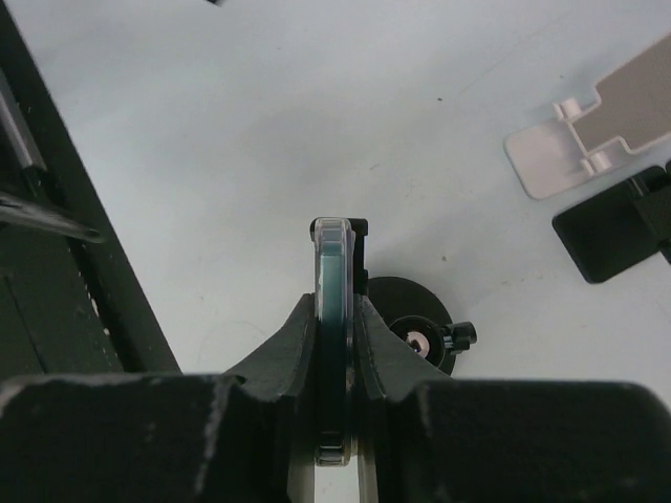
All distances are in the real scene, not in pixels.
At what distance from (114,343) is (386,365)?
0.34 m

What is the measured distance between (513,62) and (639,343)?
279mm

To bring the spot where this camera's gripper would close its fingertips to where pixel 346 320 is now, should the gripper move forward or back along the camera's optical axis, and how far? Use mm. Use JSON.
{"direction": "back", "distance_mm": 31}

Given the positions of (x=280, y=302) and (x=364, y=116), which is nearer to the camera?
(x=280, y=302)

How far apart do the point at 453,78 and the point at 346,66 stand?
0.10 meters

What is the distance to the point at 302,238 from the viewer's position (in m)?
0.37

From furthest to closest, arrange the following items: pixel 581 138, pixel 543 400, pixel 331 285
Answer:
pixel 581 138 > pixel 331 285 > pixel 543 400

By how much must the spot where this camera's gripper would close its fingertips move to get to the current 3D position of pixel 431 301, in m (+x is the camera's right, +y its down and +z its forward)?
(0.078, 0.023, 0.196)

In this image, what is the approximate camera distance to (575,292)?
35.6 cm

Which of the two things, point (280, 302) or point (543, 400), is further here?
point (280, 302)

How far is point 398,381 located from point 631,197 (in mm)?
324

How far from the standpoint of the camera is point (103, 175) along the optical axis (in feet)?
1.24

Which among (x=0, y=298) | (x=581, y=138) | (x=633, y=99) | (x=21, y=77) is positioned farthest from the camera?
(x=21, y=77)

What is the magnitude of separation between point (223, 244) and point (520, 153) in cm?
28.1

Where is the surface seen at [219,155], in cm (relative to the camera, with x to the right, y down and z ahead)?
(-11.2, -9.1, 38.0)

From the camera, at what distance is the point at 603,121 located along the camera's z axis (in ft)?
1.04

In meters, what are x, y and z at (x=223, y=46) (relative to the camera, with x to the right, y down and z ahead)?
(-0.113, -0.202, 0.397)

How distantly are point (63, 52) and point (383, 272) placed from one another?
37.8cm

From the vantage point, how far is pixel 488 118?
0.38 meters

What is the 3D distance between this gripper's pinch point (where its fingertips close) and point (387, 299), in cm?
20.1

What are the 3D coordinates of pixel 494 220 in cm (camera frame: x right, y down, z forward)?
(13.8, -3.0, 36.7)

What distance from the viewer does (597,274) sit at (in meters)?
0.35

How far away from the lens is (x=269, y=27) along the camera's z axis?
0.40m

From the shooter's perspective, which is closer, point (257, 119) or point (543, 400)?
point (543, 400)

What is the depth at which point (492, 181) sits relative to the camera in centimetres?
37.3

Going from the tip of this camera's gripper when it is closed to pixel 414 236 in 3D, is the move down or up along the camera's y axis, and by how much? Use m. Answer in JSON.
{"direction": "up", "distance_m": 0.033}

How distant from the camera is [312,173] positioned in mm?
376
